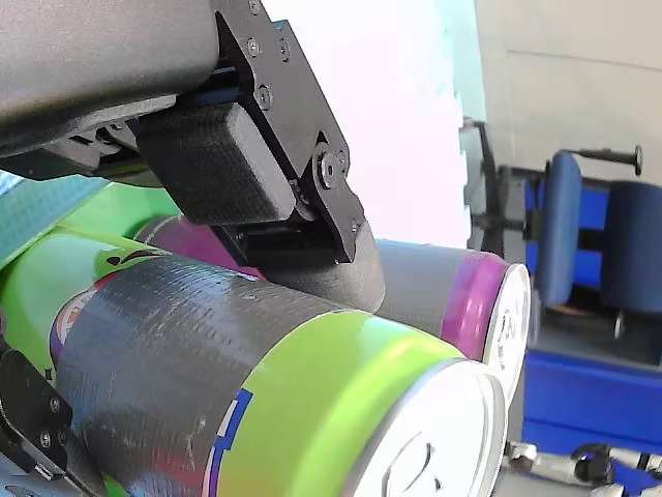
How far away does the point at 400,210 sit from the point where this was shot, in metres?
The point at 400,210 sits about 0.49 metres away.
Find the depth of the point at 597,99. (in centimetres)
About 230 centimetres from the camera.
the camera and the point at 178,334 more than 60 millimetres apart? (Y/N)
Y
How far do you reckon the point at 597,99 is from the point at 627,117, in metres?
Estimated: 0.14 metres.
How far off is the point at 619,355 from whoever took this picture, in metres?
Around 2.89 metres.
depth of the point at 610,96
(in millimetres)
I'd estimate 2263 millimetres.
